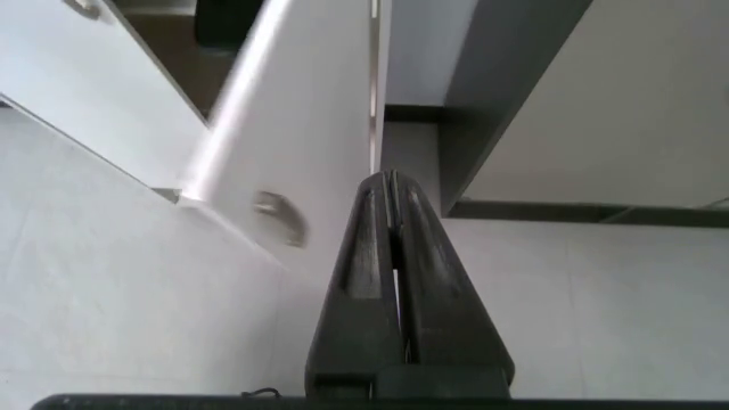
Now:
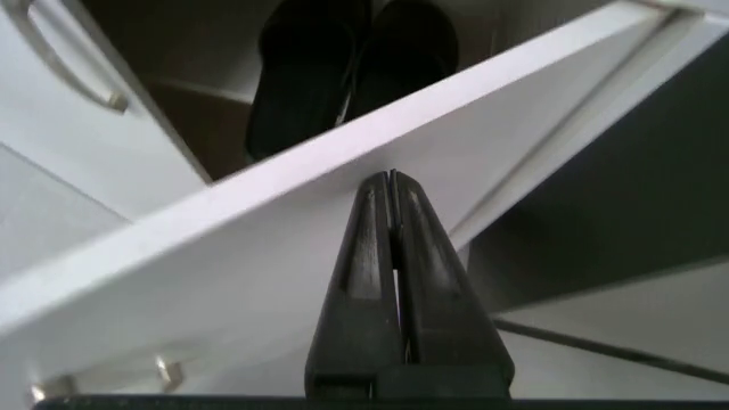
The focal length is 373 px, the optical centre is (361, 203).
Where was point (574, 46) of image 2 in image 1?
out of view
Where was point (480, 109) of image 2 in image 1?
out of view
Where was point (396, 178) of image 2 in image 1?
on the gripper
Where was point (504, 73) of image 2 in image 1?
out of view
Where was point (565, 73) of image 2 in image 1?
out of view
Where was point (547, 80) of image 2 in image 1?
out of view
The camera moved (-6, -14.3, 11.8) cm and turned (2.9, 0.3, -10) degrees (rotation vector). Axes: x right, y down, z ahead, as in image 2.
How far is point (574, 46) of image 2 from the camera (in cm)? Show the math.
Same point in image 1: out of view, so can't triangulate
Estimated depth ≈ 16.0 cm
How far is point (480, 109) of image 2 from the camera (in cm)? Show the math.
Same point in image 1: out of view, so can't triangulate
Estimated depth ≈ 16.2 cm
